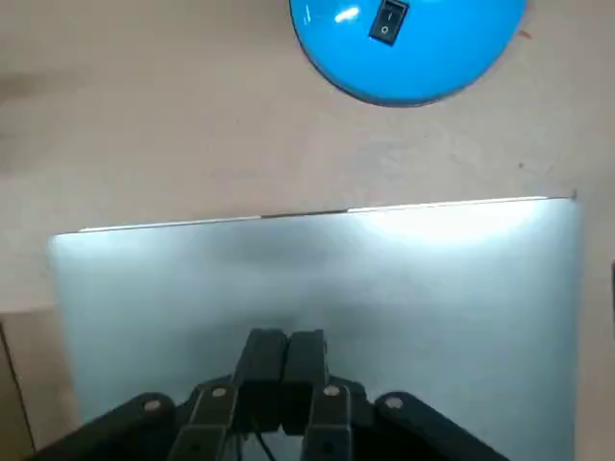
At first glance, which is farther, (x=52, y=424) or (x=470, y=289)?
(x=52, y=424)

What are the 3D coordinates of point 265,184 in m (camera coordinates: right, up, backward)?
(-0.029, 0.032, -0.240)

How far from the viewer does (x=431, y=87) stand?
21.9cm

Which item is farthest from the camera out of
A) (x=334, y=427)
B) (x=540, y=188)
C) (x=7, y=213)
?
(x=7, y=213)

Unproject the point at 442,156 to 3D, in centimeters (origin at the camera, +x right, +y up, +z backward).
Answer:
(8.2, 4.9, -23.2)

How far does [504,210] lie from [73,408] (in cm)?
31.8

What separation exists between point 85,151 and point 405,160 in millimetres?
210

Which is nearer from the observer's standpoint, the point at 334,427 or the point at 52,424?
the point at 334,427

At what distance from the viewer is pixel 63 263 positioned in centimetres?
24.7

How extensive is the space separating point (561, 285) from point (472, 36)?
0.162m

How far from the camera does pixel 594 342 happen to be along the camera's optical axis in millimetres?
232

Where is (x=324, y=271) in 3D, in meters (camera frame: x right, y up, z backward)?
(0.009, -0.023, -0.236)

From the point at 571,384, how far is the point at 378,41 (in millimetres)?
244

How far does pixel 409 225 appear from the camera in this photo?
23.1 cm

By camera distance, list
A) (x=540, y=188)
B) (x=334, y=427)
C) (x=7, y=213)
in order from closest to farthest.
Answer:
1. (x=334, y=427)
2. (x=540, y=188)
3. (x=7, y=213)

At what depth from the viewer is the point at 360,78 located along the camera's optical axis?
0.221m

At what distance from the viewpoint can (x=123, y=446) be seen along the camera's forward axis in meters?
0.087

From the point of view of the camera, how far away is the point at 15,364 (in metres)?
0.259

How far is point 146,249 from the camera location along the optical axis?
243 mm

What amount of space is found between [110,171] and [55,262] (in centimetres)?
7.2

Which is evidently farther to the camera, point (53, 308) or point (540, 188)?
point (53, 308)

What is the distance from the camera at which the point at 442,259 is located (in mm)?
230

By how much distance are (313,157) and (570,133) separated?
158 millimetres
